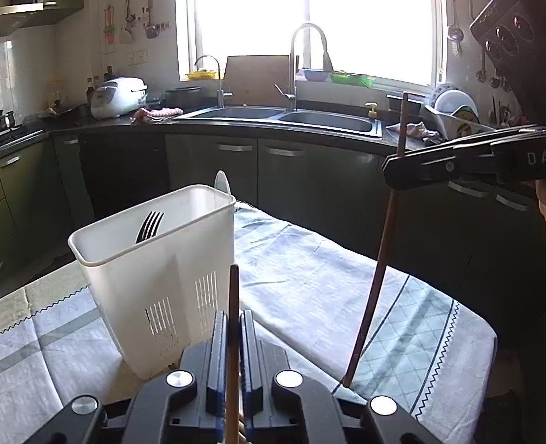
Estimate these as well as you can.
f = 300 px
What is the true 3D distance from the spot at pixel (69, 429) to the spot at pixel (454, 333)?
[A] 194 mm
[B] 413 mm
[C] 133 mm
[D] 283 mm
[B]
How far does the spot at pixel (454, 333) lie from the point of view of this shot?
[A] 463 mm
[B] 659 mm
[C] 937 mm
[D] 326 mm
[D]
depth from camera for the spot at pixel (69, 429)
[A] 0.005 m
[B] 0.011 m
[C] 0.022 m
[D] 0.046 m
[D]
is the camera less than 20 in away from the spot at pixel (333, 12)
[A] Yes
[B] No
[B]
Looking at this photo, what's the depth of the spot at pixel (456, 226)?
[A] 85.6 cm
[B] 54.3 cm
[A]
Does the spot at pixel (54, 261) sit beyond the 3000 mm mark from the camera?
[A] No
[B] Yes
[A]
